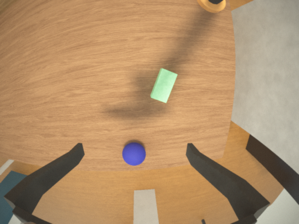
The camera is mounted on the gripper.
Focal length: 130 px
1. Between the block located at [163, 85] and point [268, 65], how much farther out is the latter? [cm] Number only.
8.7
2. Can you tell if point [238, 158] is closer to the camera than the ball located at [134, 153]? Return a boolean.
false
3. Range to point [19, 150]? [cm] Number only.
37.5
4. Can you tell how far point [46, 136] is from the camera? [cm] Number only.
36.1
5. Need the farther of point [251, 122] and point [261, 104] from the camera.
point [251, 122]
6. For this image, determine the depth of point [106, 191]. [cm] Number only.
136.9
